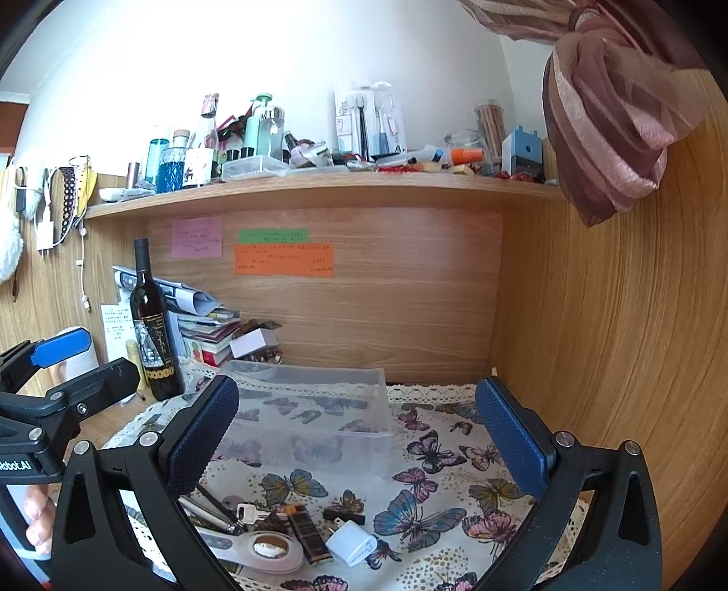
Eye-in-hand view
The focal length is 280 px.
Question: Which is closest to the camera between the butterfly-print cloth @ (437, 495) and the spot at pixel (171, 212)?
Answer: the butterfly-print cloth @ (437, 495)

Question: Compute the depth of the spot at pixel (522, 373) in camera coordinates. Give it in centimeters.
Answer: 36.5 centimeters

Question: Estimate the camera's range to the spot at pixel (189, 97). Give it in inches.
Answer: 18.1 inches

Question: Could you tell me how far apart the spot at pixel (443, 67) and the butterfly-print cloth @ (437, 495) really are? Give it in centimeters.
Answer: 74.1 centimeters

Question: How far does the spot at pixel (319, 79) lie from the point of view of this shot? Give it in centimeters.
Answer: 44.9 centimeters

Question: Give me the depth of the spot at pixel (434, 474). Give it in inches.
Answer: 11.8 inches

